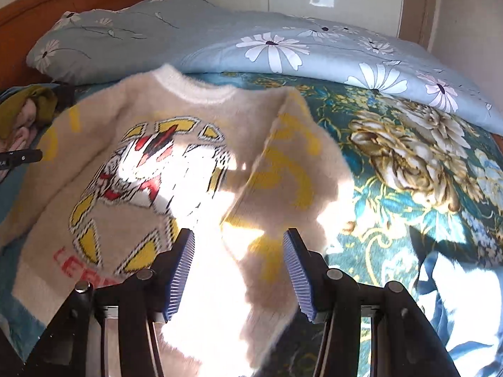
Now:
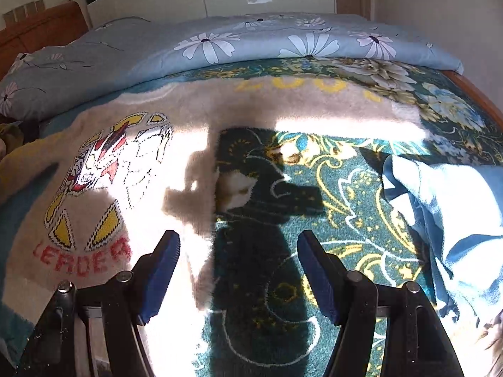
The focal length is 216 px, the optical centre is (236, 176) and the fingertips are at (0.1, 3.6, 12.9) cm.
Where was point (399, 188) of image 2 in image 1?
[430, 283]
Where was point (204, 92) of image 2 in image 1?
[269, 113]
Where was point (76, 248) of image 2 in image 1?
[104, 267]
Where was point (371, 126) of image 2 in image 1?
[425, 199]
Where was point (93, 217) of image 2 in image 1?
[127, 241]
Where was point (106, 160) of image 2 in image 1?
[147, 170]
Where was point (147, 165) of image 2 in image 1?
[196, 196]
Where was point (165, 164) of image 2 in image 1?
[216, 202]
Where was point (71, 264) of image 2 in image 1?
[96, 284]
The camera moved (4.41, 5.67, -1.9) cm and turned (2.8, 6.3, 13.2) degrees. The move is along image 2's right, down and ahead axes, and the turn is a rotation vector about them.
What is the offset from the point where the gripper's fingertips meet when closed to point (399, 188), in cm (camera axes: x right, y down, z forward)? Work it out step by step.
Match in image 1: (430, 283)
Lens distortion: too large to triangulate
Depth ≈ 16.0 cm
Right of the camera ≈ 15.2 cm
Down from the camera ≈ 1.2 cm
Offset = (right, down, depth) − fingertips = (15.2, 1.2, 16.0) − (0.1, 3.6, 12.9) = (15.1, -2.4, 3.1) cm
If I closed now, would that point be between the fingertips? no
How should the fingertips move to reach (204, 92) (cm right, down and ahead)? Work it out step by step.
Match in image 1: (269, 113)
Lens distortion: too large to triangulate
Depth ≈ 32.8 cm
Right of the camera ≈ -5.2 cm
Down from the camera ≈ -13.5 cm
Offset = (right, down, depth) − fingertips = (-5.2, -13.5, 32.8) − (0.1, 3.6, 12.9) = (-5.3, -17.1, 19.9) cm
If I closed now, would that point be between the fingertips? no
